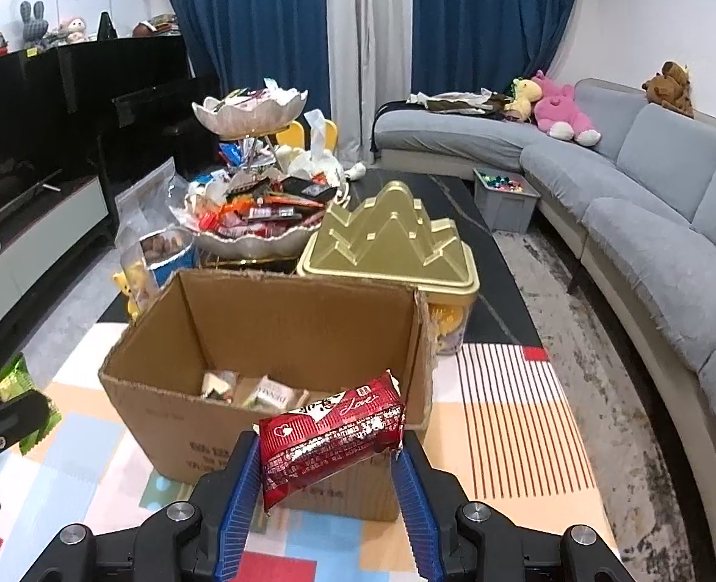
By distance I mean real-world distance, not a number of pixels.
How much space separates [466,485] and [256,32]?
2713 mm

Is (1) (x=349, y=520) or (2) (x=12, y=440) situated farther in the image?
(1) (x=349, y=520)

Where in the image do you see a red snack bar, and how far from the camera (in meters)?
(331, 438), 0.104 meters

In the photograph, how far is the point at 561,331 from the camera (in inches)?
43.84

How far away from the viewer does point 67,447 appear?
315mm

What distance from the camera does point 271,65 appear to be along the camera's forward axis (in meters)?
2.188

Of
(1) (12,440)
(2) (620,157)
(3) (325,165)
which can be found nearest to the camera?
(1) (12,440)

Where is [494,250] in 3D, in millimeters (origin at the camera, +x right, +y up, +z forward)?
(264, 83, 697)

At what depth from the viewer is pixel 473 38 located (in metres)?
2.119

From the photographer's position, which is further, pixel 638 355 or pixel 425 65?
pixel 425 65

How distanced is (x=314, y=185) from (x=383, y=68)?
2.187 meters

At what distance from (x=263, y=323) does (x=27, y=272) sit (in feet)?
4.307

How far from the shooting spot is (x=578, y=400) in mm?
877

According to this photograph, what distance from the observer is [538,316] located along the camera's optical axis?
3.844 ft

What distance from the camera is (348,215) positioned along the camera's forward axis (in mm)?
437

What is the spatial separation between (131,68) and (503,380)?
2.430 metres

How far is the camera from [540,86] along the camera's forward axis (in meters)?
2.058

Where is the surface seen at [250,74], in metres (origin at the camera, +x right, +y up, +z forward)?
(-0.696, 1.522, 2.226)
